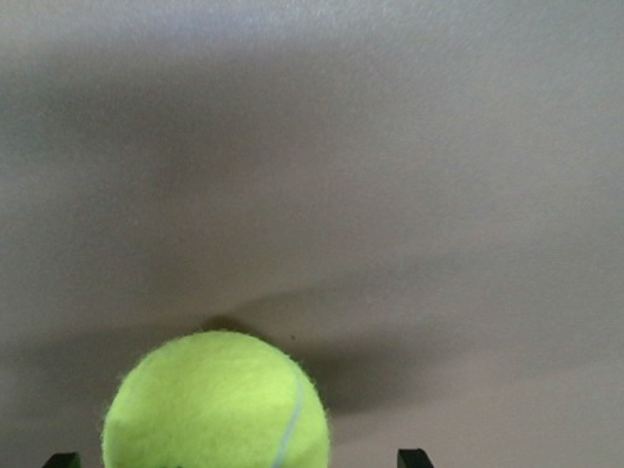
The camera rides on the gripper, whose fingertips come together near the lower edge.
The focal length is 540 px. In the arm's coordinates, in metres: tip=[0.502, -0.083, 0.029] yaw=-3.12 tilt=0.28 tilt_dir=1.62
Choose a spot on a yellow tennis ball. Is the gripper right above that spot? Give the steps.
Yellow tennis ball: at (219, 439)
Spot straight below the gripper: (240, 463)
Offset right in the image ~ -0.004 m
Offset up in the image ~ 0.022 m
Image right, in the arm's axes = (cos(yaw), sin(yaw)) = (cos(-3.12), sin(-3.12)) = (-1.000, -0.022)
Image up, in the arm's axes = (-sin(yaw), cos(yaw)) = (0.022, -1.000)
Move = offset right * image right + offset up * image up = -0.004 * (-1.000, -0.022) + 0.022 * (0.022, -1.000) = (0.004, -0.022) m
Goal = tip + move = (0.502, -0.083) + (0.004, -0.022) = (0.506, -0.105) m
Distance to move = sqrt(0.004**2 + (-0.022)**2) = 0.022 m
Lined up (within 0.02 m)? 0.022 >= 0.02, so no
